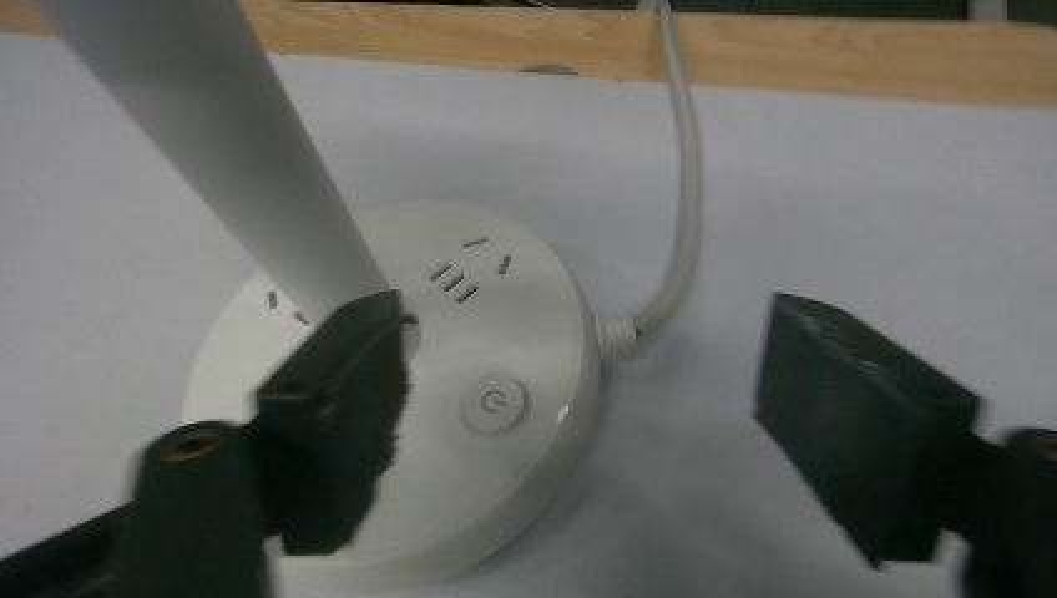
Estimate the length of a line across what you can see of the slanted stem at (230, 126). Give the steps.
True size ~ 2.3 cm
Edge pixels: (180, 170), (280, 83)
Size in the image = sqrt((280 - 180)**2 + (170 - 83)**2) = 133 px
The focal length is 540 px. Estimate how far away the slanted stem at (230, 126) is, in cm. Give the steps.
Distance from the camera = focal length * true size / size in the image = 540 * 2.3 / 133 = 9.3 cm
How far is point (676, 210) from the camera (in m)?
0.204
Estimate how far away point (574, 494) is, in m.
0.149
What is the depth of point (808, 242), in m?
0.186
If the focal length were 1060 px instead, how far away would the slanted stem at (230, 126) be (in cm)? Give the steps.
Distance from the camera = focal length * true size / size in the image = 1060 * 2.3 / 133 = 18.3 cm
